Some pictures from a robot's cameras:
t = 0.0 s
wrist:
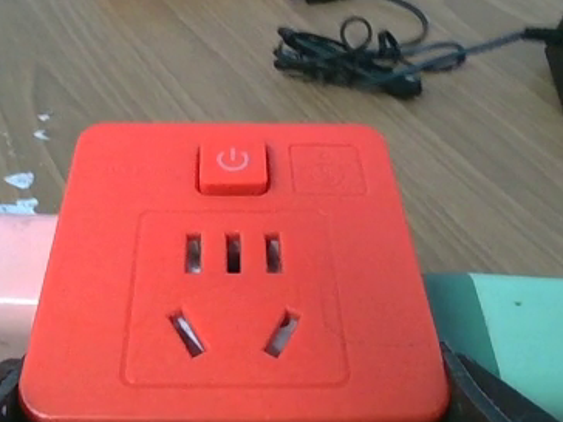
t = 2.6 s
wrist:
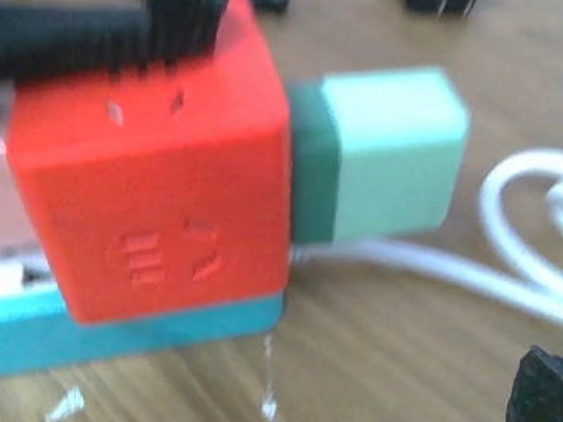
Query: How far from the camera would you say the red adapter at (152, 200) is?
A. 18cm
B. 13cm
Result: B. 13cm
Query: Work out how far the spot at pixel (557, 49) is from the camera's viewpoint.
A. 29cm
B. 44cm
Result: A. 29cm
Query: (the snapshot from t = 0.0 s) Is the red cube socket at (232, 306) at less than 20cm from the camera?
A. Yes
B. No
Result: A. Yes
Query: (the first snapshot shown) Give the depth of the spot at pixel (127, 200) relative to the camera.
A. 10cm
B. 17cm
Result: A. 10cm
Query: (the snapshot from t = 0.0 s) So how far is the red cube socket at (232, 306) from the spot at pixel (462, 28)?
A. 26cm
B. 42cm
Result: A. 26cm
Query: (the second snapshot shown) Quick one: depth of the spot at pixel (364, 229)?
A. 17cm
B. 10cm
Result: A. 17cm
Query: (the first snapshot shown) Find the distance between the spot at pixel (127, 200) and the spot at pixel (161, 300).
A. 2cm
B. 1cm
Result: A. 2cm
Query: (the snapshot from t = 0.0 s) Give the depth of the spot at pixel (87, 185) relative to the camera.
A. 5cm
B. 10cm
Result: B. 10cm
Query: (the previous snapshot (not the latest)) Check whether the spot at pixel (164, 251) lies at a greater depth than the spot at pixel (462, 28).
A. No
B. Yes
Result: A. No
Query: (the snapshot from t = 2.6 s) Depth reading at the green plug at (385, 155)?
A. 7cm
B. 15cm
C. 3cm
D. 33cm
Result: B. 15cm
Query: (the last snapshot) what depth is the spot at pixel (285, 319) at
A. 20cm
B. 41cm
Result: A. 20cm
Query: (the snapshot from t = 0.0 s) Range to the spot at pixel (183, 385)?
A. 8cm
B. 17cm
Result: A. 8cm
